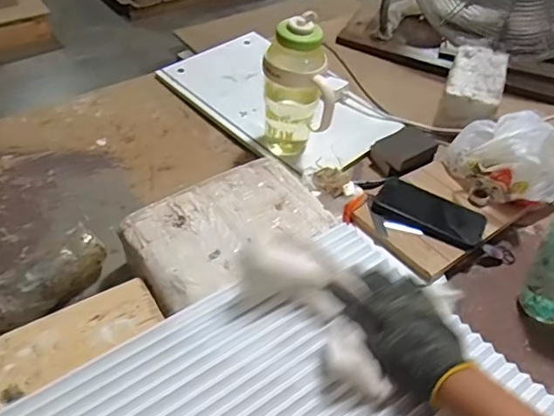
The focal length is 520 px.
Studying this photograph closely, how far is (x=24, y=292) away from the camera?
0.673 m

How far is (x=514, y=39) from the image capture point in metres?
1.133

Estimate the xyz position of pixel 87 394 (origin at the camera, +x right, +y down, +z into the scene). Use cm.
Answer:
(-20.1, 19.8, 55.4)

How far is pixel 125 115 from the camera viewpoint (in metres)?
1.014

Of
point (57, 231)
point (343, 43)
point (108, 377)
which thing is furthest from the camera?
point (343, 43)

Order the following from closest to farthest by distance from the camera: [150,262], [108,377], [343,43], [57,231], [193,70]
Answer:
1. [108,377]
2. [150,262]
3. [57,231]
4. [193,70]
5. [343,43]

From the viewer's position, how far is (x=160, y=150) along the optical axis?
0.965 metres

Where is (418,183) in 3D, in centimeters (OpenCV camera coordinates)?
(25.0, -4.3, 91.7)

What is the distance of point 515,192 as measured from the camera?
826mm

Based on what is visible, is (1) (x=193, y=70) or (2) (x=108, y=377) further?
(1) (x=193, y=70)

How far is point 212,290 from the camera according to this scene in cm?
63.3

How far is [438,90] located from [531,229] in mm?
385

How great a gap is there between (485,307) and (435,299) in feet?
0.574

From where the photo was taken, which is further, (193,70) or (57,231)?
(193,70)

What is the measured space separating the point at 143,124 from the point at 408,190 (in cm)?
51.2

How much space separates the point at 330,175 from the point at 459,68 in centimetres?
45.5

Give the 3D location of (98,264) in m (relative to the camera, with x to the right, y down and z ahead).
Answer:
(-0.255, 0.081, 0.747)

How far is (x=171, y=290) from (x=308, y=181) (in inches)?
11.41

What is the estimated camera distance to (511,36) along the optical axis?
44.43 inches

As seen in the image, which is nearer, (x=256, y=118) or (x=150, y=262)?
(x=150, y=262)

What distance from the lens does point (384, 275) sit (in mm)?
623

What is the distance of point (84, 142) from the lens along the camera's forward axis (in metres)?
0.935

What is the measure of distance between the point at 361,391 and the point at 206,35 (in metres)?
2.177
